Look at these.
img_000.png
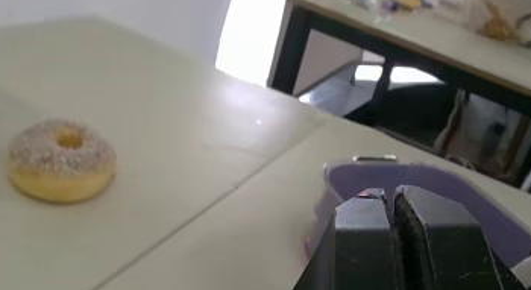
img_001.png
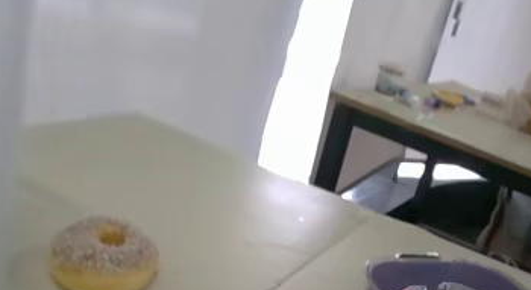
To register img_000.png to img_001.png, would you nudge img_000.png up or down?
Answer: Down.
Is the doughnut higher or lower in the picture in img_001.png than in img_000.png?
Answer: Lower.
